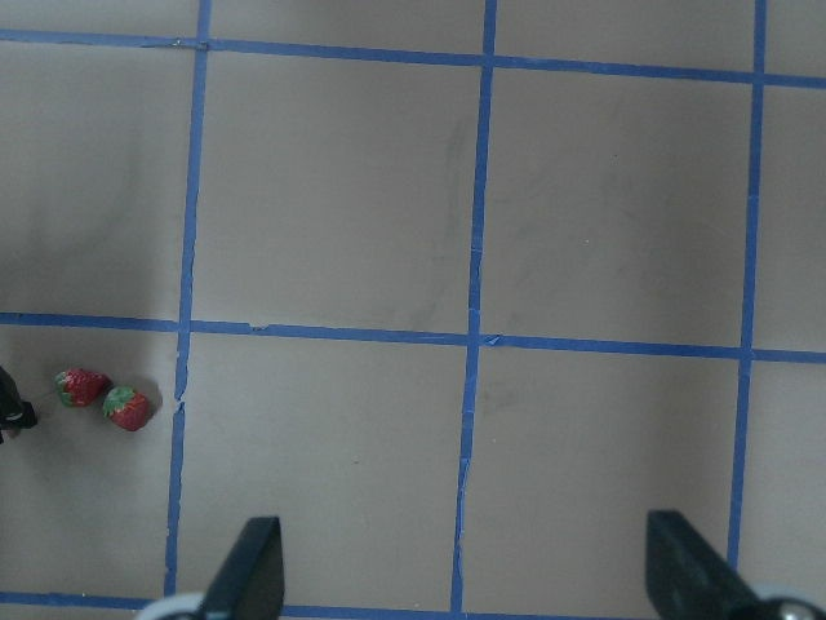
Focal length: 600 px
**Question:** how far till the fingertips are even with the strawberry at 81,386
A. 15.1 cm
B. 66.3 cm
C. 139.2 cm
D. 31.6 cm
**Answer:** D.

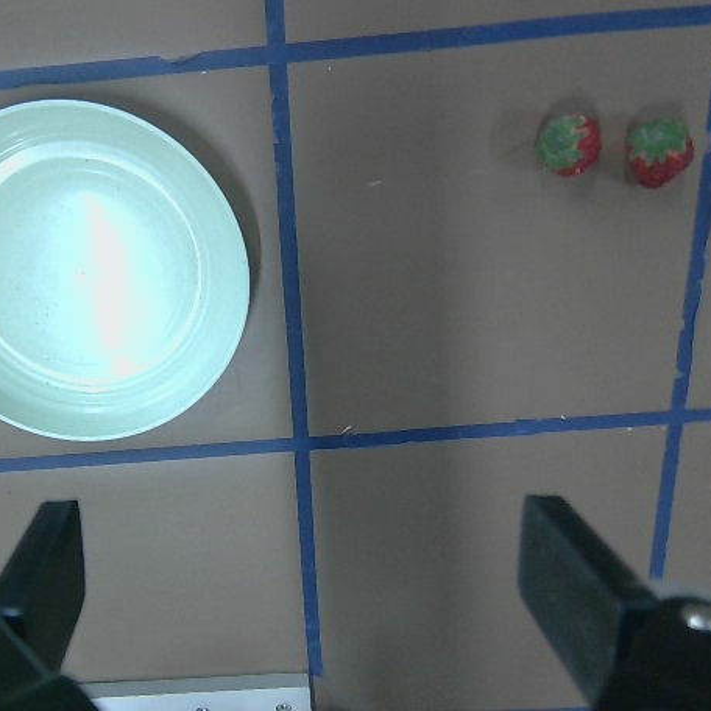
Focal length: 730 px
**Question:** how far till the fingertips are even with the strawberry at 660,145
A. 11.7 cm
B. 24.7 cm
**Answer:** B.

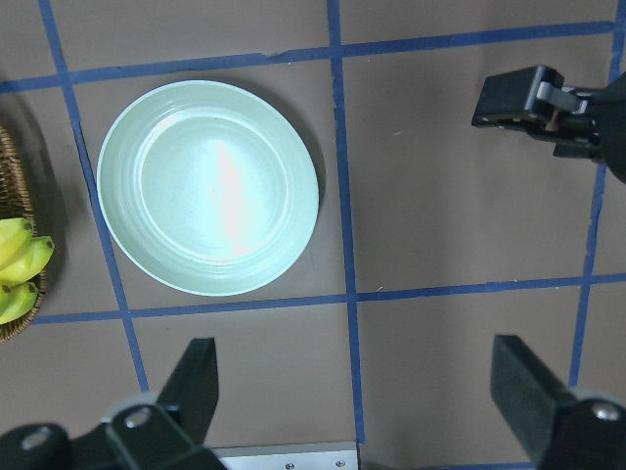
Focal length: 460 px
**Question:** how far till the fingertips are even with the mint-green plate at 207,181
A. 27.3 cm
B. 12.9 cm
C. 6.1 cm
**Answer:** A.

